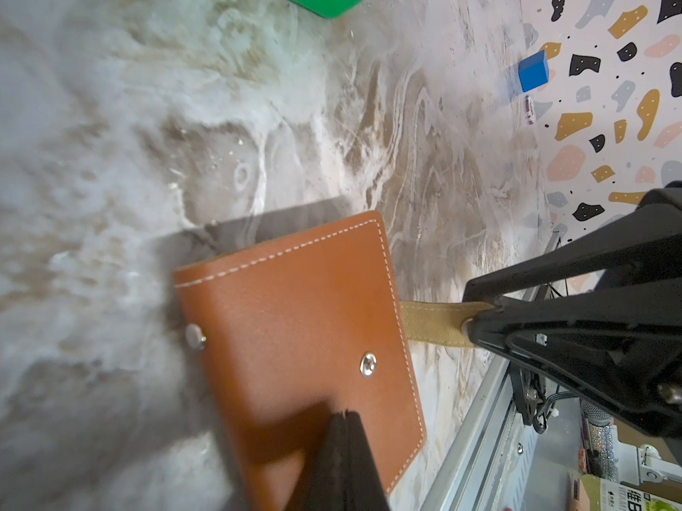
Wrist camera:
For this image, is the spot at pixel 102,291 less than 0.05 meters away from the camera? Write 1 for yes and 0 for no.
0
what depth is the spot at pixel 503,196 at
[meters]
About 0.308 meters
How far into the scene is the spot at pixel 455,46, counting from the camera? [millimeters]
About 243 millimeters
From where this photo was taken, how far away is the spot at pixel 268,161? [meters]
About 0.103 meters
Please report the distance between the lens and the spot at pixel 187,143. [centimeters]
About 8.4 centimeters
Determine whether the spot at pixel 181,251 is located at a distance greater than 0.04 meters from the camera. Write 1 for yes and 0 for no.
1
